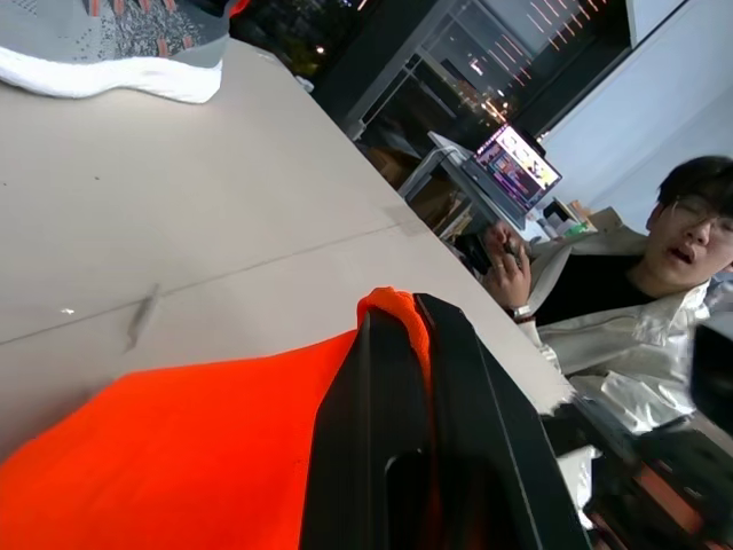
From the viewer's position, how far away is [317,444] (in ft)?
0.209

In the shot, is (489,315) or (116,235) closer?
(116,235)

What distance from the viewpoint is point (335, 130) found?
0.722m

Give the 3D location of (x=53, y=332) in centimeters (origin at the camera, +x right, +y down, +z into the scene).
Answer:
(-15.3, 2.7, 21.8)

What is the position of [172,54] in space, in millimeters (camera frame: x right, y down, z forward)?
(-169, -196, 390)

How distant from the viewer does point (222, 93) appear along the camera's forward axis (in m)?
0.526

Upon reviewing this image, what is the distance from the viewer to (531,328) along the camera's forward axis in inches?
32.50

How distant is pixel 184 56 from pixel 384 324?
41.8 cm

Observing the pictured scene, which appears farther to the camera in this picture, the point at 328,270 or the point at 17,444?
the point at 328,270

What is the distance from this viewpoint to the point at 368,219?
566 millimetres

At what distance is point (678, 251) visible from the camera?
2.739 feet

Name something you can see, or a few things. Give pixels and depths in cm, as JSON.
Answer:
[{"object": "laptop", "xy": [518, 166], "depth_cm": 152.6}, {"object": "person", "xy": [643, 298], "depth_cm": 89.3}]

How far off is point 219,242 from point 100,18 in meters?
0.182

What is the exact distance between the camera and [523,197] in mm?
1533

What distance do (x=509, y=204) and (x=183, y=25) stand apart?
1.270 metres

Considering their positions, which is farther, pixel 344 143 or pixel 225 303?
pixel 344 143

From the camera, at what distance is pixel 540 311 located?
0.972 meters

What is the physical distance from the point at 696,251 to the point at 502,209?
64.1 centimetres
